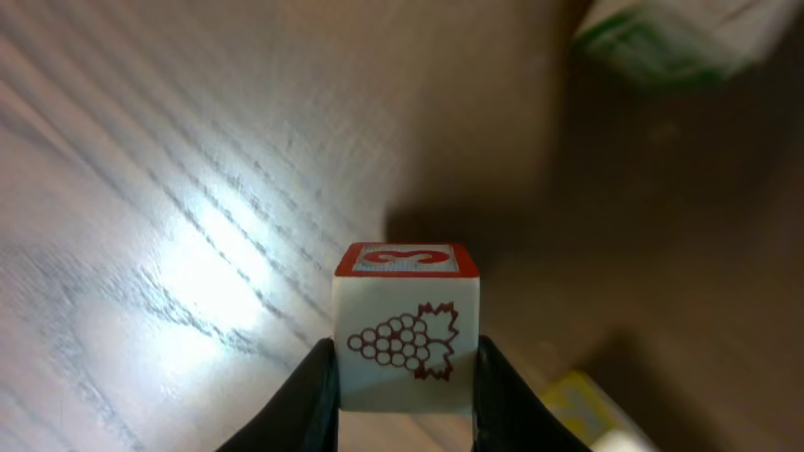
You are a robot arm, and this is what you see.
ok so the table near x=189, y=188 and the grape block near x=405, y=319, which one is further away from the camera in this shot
The table is further.

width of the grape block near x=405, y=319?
Roughly 3.0 cm.

